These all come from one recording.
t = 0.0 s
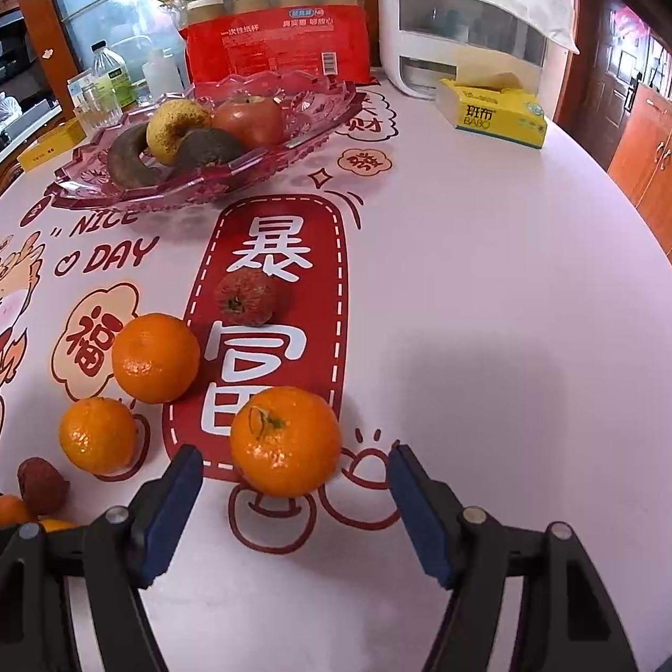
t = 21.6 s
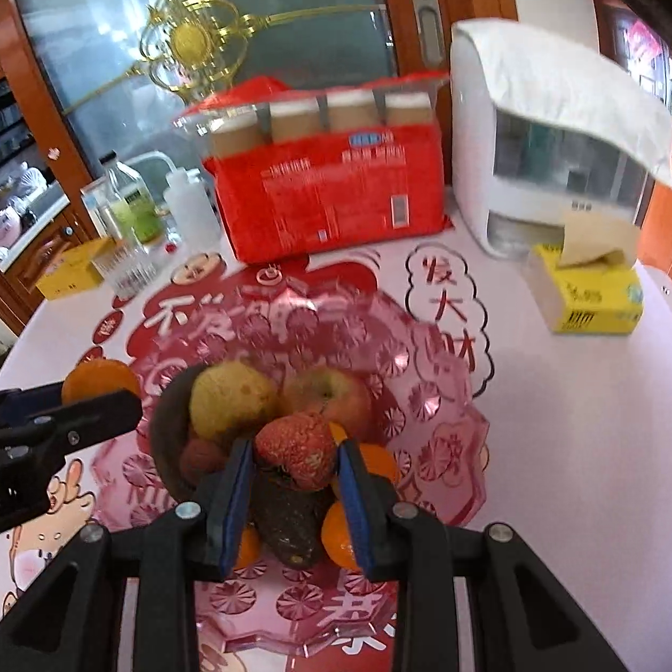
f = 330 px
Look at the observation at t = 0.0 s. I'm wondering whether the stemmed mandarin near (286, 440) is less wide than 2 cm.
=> No.
